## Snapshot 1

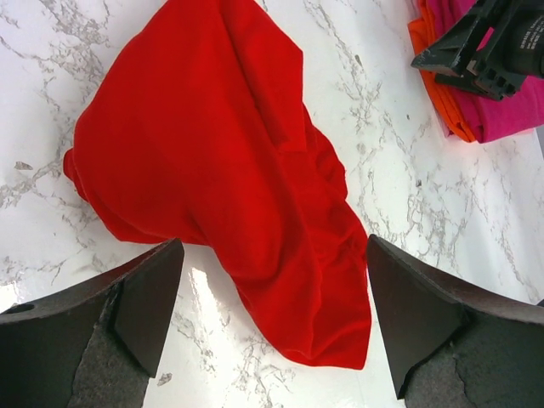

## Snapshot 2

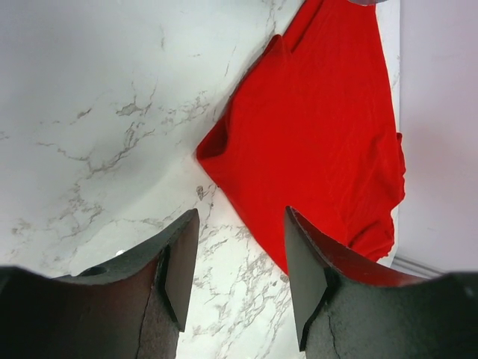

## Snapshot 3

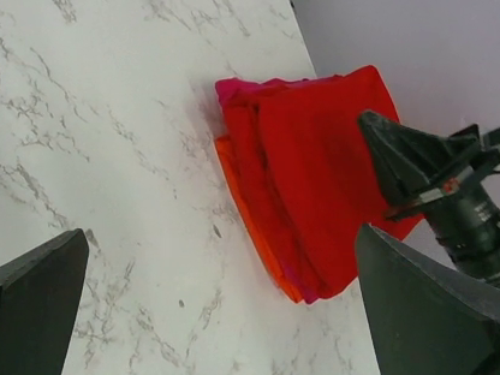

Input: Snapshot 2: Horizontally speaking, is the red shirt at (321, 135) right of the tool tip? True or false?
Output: True.
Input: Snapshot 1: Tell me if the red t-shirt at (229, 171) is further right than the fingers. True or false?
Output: False.
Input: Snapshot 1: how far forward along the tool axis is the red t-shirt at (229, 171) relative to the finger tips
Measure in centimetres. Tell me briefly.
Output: Approximately 7 cm.
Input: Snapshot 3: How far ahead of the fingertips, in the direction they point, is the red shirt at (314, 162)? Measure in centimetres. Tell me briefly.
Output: 22 cm in the pointing direction.
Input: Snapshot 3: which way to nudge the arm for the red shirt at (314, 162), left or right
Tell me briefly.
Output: Should be right.
